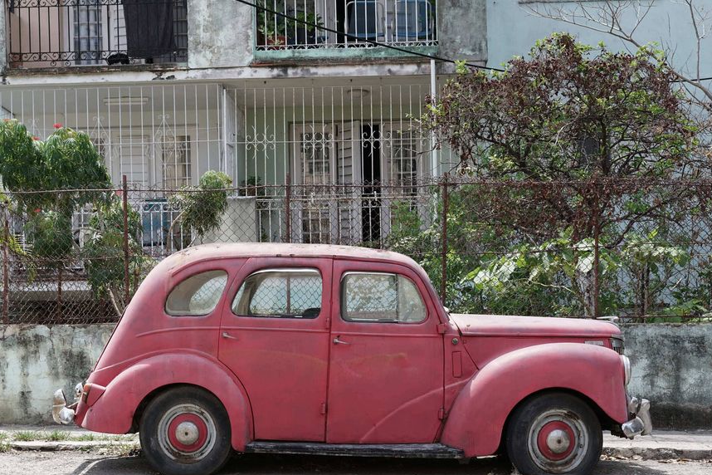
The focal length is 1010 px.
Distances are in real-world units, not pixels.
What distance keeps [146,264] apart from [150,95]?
6.18 meters

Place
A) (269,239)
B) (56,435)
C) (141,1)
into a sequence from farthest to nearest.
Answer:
(141,1) → (269,239) → (56,435)

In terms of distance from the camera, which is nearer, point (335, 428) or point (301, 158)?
point (335, 428)

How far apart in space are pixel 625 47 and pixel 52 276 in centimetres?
917

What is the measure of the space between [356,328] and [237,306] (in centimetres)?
90

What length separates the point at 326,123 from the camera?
17.0 metres

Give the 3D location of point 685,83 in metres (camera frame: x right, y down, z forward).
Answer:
(4.81, -2.24, 14.86)

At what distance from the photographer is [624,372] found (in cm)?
748

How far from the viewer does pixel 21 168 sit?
12.1 metres

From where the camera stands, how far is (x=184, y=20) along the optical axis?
1604 cm

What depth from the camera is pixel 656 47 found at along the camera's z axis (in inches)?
583

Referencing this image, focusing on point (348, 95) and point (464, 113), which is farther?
point (348, 95)

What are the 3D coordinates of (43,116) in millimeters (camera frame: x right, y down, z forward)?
(-5007, -1934, 16270)

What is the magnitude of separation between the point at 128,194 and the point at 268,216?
5.72ft

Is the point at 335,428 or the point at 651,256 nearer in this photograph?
the point at 335,428

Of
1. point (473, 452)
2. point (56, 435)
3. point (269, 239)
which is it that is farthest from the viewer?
point (269, 239)

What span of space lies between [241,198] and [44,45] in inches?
280

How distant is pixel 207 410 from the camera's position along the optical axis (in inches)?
291

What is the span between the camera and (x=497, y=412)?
287 inches

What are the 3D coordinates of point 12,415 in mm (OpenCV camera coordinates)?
(-3422, 1771, 10019)

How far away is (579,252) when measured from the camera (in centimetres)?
1011

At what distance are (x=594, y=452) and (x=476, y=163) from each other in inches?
221

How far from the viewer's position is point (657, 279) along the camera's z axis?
10194 millimetres
